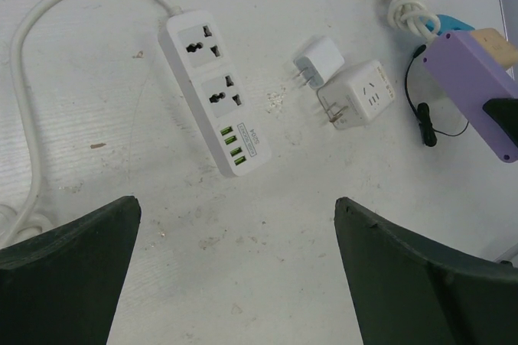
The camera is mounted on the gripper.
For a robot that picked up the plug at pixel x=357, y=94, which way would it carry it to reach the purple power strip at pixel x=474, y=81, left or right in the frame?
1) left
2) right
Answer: 2
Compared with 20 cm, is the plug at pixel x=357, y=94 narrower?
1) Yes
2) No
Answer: 1
